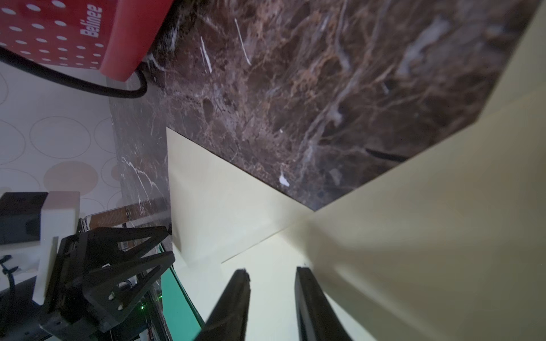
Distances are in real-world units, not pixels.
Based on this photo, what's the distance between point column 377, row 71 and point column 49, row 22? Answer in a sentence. It's about 23.1 cm.
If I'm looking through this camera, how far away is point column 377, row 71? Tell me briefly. Looks like 6.5 cm.
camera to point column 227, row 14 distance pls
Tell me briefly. 11.4 cm.
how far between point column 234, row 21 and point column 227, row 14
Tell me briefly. About 0.9 cm, straight-line.
